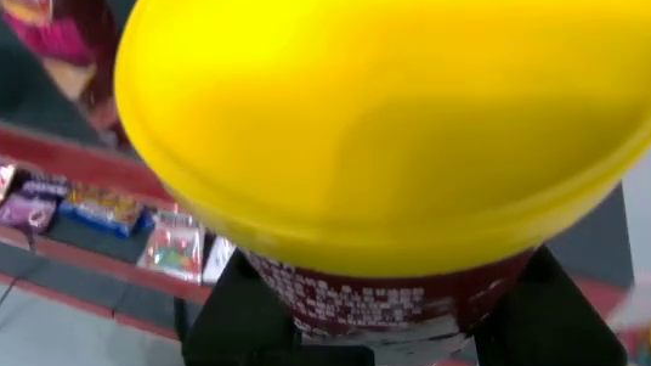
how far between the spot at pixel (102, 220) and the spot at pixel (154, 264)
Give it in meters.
Around 0.136m.
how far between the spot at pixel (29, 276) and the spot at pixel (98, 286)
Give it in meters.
Around 0.195m.
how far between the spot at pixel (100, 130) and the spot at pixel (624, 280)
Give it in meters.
Around 0.456m.
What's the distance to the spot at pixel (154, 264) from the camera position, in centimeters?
Around 75.4cm.
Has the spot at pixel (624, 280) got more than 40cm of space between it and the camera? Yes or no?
No.
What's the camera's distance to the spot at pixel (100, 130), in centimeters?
Around 37.6cm.
